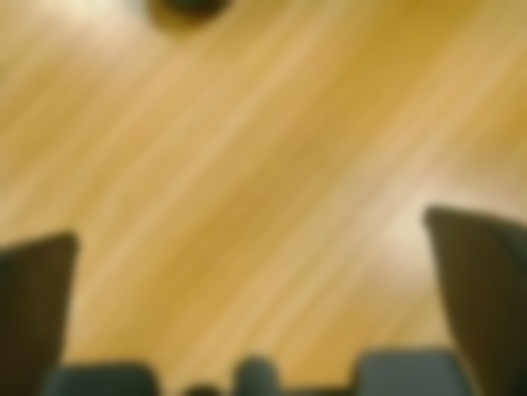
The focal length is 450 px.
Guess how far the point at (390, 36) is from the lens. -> 13.4 in
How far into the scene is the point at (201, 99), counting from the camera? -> 13.2 in
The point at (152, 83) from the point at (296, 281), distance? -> 7.1 in
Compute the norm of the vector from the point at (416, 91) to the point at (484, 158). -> 2.5 in
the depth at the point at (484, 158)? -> 12.0 in
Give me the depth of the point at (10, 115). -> 13.5 in
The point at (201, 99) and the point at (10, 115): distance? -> 5.7 in
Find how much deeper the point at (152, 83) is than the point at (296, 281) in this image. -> 2.3 in
